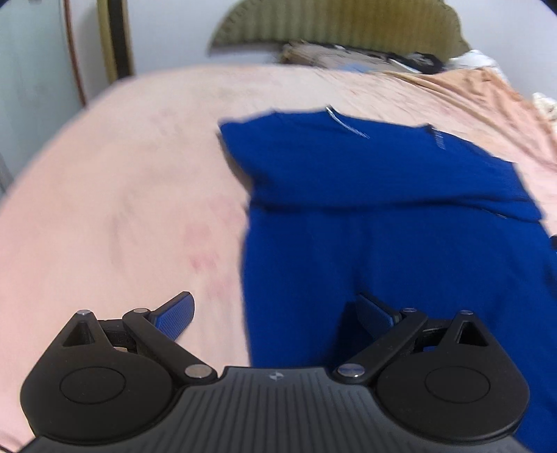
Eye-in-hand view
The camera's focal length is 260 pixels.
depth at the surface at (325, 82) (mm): 486
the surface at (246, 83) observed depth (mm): 438
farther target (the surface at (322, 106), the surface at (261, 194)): surface at (322, 106)
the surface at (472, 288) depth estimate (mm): 163
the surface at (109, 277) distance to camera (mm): 158
